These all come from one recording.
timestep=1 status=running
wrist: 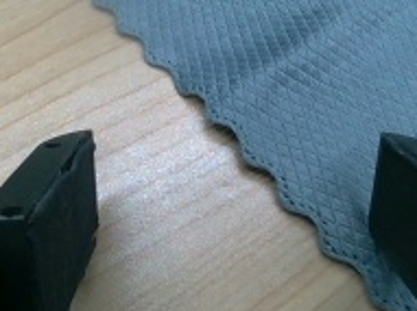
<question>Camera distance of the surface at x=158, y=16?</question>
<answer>0.137 metres.</answer>
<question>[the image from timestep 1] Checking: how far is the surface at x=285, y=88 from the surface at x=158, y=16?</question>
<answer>0.043 metres.</answer>
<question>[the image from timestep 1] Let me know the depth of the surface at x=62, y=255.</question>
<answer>0.074 metres.</answer>
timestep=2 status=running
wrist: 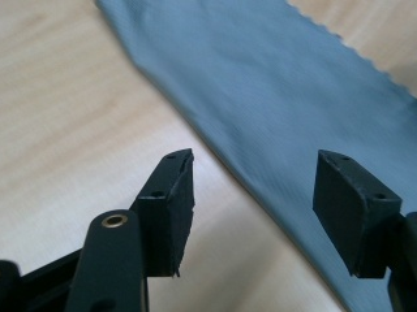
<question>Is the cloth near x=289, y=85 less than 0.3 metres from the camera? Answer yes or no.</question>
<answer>Yes.</answer>
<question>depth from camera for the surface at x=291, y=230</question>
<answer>0.124 metres.</answer>
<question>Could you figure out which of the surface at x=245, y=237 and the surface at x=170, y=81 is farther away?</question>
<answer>The surface at x=170, y=81.</answer>
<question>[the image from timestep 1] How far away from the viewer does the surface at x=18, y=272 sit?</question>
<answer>0.065 metres.</answer>
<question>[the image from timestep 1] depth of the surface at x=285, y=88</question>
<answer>0.126 metres.</answer>
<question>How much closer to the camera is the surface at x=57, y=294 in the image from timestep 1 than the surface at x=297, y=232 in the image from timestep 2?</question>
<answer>0.051 metres.</answer>
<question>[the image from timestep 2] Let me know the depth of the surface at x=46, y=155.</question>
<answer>0.143 metres.</answer>
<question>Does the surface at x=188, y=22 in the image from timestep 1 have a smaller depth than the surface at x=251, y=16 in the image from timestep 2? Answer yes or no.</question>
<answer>Yes.</answer>
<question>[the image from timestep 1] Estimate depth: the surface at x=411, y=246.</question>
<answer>0.082 metres.</answer>
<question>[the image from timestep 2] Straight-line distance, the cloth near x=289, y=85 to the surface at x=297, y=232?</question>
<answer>0.090 metres.</answer>
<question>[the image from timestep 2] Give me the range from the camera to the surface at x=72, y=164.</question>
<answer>0.140 metres.</answer>
